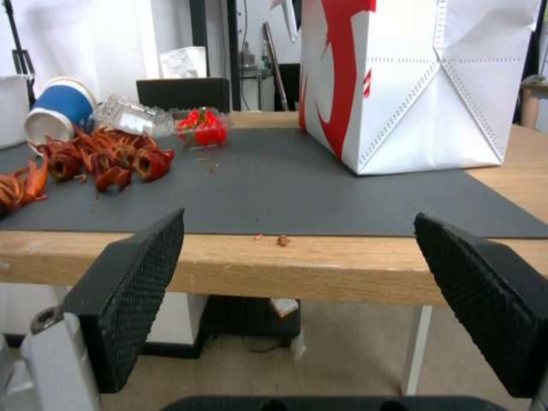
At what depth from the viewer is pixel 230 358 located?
116.5 centimetres

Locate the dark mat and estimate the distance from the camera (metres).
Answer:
(274, 182), 0.317 metres

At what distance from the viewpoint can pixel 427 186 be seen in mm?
295

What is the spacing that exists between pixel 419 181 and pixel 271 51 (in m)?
2.53

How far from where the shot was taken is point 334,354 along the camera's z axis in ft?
3.85

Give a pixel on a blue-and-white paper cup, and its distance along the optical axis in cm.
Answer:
(60,111), 42.4 cm

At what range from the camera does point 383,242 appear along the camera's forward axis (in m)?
0.21

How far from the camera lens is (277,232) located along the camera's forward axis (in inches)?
8.84

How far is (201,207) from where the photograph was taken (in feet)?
0.89

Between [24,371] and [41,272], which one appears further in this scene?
[41,272]

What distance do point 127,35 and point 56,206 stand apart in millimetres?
622

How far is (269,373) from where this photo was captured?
3.639 ft

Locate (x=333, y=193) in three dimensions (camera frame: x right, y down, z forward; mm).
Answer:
(59, -11, 285)

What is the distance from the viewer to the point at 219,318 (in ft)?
4.13

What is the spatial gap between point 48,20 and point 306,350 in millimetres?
1253

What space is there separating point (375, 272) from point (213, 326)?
1155 millimetres

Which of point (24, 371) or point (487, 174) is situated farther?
point (487, 174)

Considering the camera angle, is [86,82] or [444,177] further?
[86,82]

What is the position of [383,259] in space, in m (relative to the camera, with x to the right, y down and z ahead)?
(0.073, 0.026, 0.190)
